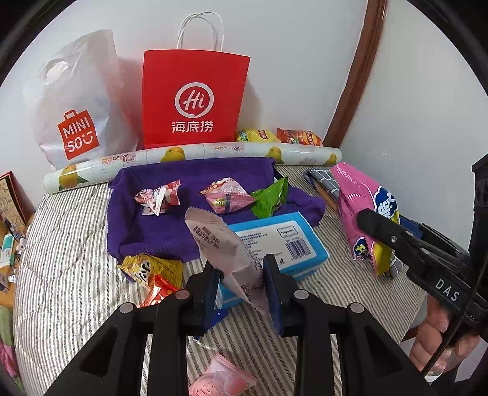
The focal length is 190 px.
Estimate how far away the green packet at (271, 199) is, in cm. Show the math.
Actual size ≈ 4.1 cm
Opposite edges: (266, 188), (277, 209)
Size in pixels = √((277 - 266)² + (209 - 188)²) = 24 px
Distance = focal length · actual size / size in pixels = 190 · 4.1 / 24 = 32.5 cm
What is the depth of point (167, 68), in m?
0.266
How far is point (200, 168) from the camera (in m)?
0.390
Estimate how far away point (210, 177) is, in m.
0.397
